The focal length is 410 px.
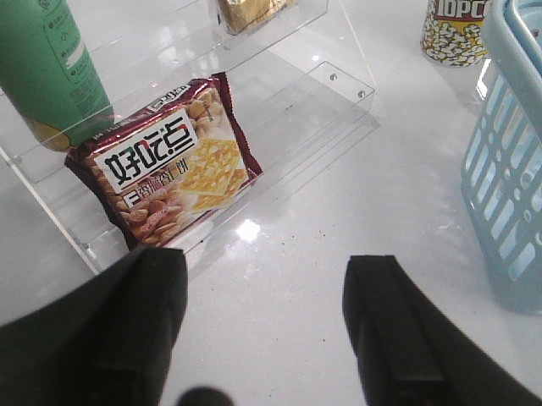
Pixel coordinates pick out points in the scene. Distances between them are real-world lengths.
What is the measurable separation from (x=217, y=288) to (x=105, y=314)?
297 millimetres

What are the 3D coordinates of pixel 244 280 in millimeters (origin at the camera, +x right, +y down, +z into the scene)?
(-25, 87, 376)

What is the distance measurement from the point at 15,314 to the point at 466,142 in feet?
1.575

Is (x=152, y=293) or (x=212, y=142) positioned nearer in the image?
(x=152, y=293)

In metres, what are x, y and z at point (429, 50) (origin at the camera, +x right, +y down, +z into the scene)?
(0.207, -0.176, 0.549)

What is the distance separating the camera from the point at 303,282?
37.4cm

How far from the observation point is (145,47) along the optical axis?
0.591m

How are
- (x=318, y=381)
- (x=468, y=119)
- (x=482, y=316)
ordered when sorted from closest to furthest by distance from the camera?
1. (x=318, y=381)
2. (x=482, y=316)
3. (x=468, y=119)

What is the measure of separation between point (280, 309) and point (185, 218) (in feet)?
0.386

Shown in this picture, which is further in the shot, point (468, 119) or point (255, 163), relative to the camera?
point (468, 119)

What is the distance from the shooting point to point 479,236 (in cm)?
39.1

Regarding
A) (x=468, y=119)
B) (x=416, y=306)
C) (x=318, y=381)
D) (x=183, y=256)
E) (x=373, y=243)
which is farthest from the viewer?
(x=468, y=119)

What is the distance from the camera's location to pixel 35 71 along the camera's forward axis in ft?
0.923

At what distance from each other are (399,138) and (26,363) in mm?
456

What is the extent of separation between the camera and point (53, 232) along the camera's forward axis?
41.4 centimetres

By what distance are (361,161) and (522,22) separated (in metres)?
0.208

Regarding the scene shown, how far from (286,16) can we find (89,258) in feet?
1.001

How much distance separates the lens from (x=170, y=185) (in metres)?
0.353

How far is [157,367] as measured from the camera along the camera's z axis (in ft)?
0.276

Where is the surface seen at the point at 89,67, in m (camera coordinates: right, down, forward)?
(-0.137, -0.088, 0.314)

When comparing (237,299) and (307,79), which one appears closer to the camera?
(237,299)

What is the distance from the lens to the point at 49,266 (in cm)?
39.2

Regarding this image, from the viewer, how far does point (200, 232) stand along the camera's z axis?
403 millimetres
